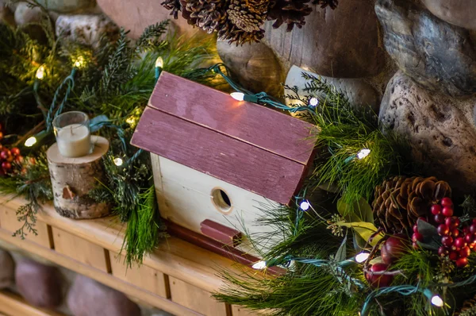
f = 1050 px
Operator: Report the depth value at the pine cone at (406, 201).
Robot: 1.32 m
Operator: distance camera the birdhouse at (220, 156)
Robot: 1.43 m
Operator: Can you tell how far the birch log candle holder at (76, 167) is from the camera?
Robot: 1.56 m
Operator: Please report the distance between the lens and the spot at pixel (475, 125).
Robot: 1.33 m
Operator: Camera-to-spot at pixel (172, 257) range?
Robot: 1.55 m
